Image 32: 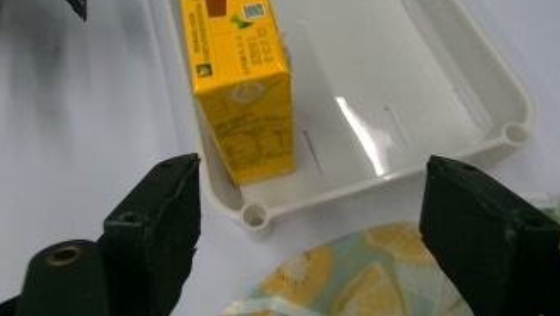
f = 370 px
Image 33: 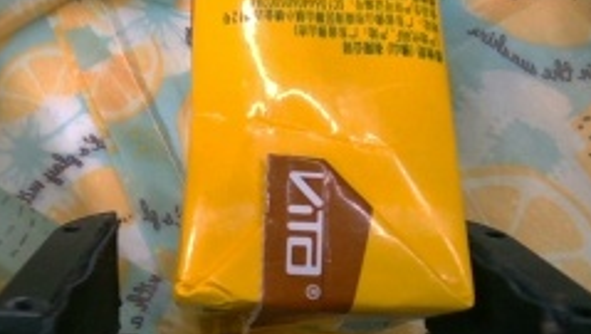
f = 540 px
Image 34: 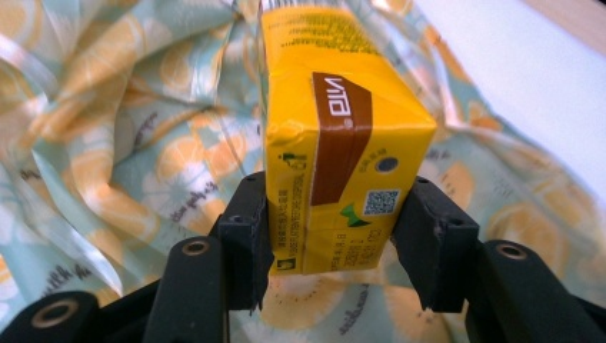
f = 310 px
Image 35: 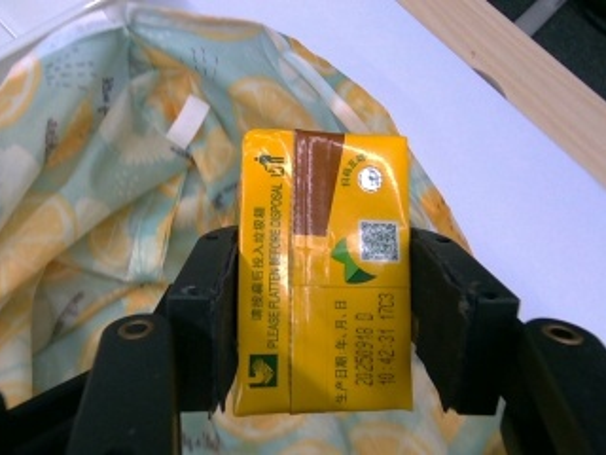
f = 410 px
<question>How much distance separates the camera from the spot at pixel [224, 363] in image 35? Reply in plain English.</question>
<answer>Looking through the camera, the spot at pixel [224, 363] in image 35 is about 80 millimetres away.</answer>
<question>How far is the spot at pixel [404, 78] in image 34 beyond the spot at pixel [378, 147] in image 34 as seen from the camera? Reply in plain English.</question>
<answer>The front-to-back separation from the spot at pixel [378, 147] in image 34 back to the spot at pixel [404, 78] in image 34 is 108 millimetres.</answer>
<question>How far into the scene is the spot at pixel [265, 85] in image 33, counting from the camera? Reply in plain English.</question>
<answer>The camera depth at the spot at pixel [265, 85] in image 33 is 81 millimetres.</answer>
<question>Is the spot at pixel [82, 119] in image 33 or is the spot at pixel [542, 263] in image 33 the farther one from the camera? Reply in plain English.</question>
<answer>Between the spot at pixel [82, 119] in image 33 and the spot at pixel [542, 263] in image 33, the one lying at greater depth is the spot at pixel [82, 119] in image 33.</answer>
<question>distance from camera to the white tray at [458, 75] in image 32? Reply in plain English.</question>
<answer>The white tray at [458, 75] in image 32 appears at a camera distance of 284 millimetres.</answer>
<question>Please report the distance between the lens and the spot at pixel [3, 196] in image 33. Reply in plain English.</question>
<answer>The estimated depth of the spot at pixel [3, 196] in image 33 from the camera is 103 millimetres.</answer>
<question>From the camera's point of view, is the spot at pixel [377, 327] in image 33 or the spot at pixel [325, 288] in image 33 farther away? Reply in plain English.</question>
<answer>Of the pair the spot at pixel [325, 288] in image 33 and the spot at pixel [377, 327] in image 33, the one farther out is the spot at pixel [377, 327] in image 33.</answer>
